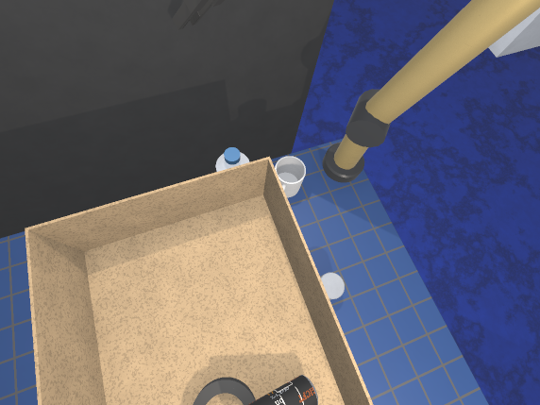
Which is the far one, the surface at <116, 338> or the mug located at <291, 174>? mug located at <291, 174>
What's the range from the camera to the cylinder located at <332, 285>? In centimetres, please. 56.4
Could you tell me how far apart the cylinder located at <332, 285> and the mug located at <291, 174> really are? In centimetres, please. 26.8
Does the surface at <109, 306> appear closer to the camera than the surface at <257, 151> in this picture? Yes or no? Yes.
Out of the surface at <150, 180> and the surface at <226, 172>, which one is the farther away? surface at <150, 180>
